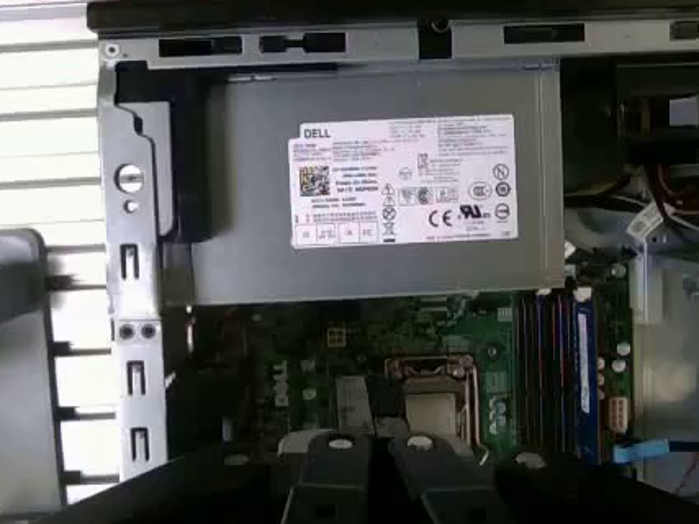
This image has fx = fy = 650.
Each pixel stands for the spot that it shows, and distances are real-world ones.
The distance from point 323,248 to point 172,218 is 5.2 centimetres.
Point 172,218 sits 20.6 centimetres from the camera.
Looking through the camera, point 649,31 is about 21.2 centimetres away.
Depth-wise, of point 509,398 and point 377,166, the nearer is point 377,166.
